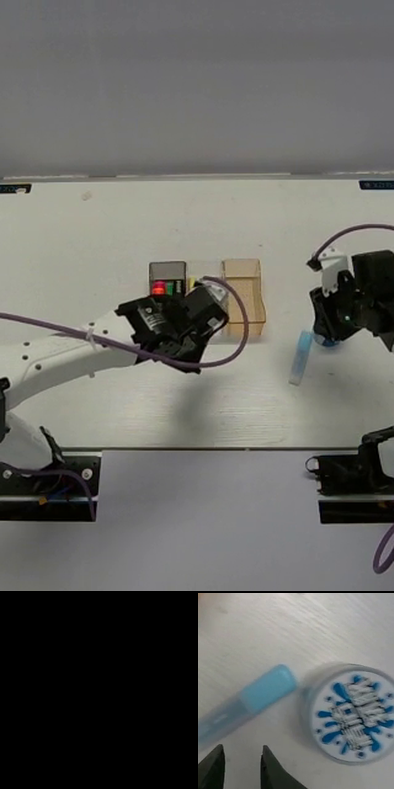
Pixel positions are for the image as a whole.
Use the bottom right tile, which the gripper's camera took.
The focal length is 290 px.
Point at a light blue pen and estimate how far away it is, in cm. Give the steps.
Position in the image: (239, 709)
Edge pixels: (227, 698), (244, 723)
Span in pixels = √((244 - 227)² + (723 - 698)²) = 30 px
Physical span ≈ 2.6 cm
Distance from the camera = focal length · physical span / span in pixels = 290 · 2.6 / 30 = 25.1 cm
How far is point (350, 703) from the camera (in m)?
0.18
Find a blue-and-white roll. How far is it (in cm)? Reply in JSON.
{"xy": [355, 712], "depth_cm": 17.9}
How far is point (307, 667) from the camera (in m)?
0.24
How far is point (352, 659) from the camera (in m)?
0.24
